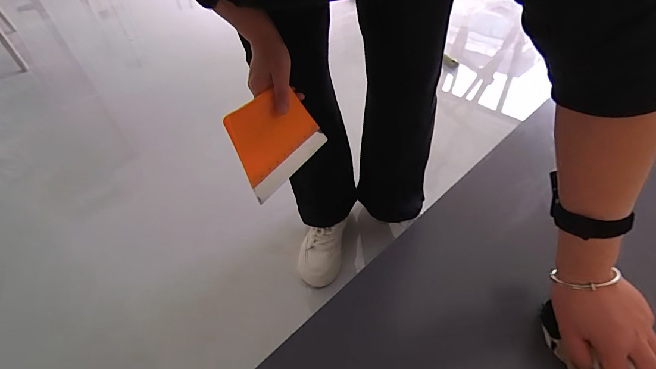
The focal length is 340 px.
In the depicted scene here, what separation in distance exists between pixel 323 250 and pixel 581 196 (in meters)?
0.550

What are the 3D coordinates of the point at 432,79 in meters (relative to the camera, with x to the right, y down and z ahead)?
(0.174, -0.175, 0.573)

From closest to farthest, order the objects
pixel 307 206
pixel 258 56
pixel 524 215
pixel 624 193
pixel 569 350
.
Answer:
1. pixel 624 193
2. pixel 569 350
3. pixel 258 56
4. pixel 524 215
5. pixel 307 206

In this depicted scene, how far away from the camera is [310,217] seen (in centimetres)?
83.0

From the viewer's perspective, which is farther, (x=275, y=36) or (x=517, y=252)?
(x=517, y=252)

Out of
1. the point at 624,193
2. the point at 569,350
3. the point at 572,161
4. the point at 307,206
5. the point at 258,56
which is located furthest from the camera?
the point at 307,206

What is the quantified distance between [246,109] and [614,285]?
0.472m

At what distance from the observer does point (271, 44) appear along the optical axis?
1.619ft

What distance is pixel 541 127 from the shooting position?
703mm

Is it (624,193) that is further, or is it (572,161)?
(572,161)

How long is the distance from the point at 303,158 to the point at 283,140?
46 mm

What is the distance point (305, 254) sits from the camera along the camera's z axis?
816 mm

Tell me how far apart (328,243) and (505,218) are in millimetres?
377

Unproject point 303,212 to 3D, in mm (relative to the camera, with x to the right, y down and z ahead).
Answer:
(-59, 70, 848)

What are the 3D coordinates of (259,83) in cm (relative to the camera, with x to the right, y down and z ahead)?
(-9.9, -14.6, 49.5)

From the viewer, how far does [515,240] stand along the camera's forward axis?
577 millimetres

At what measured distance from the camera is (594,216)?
1.074ft

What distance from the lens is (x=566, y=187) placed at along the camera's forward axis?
0.349 m

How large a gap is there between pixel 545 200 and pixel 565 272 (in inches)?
8.59

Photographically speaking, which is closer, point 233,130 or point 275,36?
point 233,130

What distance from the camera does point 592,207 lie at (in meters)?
0.324

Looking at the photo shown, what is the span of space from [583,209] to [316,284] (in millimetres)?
567

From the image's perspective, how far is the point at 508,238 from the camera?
58.3cm
